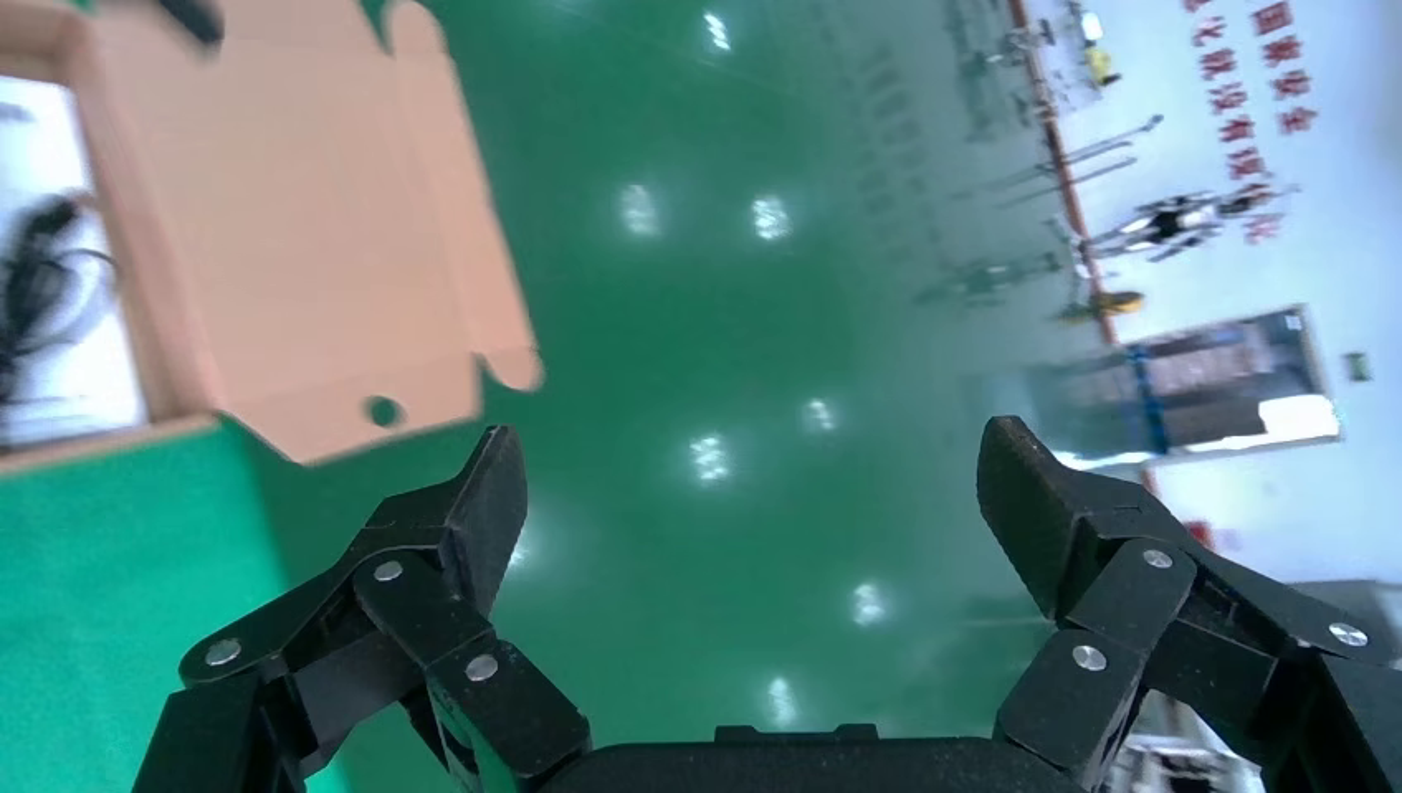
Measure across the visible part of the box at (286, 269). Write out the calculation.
Actual size ≈ 25.9 cm
Edge pixels: (221, 46), (340, 453)
Apparent size = √((340 − 221)² + (453 − 46)²) = 424 px
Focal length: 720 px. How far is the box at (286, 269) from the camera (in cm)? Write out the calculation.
Depth = focal length × actual size ÷ apparent size = 720 × 25.9 ÷ 424 = 44.0 cm
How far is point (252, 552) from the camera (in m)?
0.389
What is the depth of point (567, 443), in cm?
58.8
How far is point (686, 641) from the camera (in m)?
0.647
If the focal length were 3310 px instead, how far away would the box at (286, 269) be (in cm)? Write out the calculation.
Depth = focal length × actual size ÷ apparent size = 3310 × 25.9 ÷ 424 = 202.2 cm
